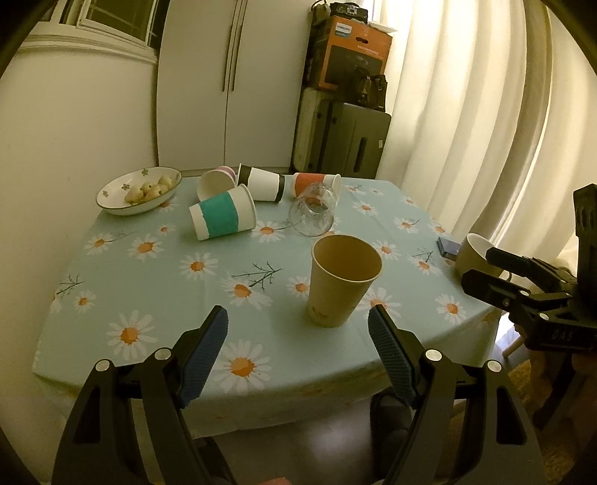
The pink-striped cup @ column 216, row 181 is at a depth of 15 in.
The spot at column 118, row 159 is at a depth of 31 in.
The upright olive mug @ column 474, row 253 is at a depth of 12 in.
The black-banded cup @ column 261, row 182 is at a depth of 16 in.
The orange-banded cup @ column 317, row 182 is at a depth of 16 in.
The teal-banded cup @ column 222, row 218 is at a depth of 12 in.
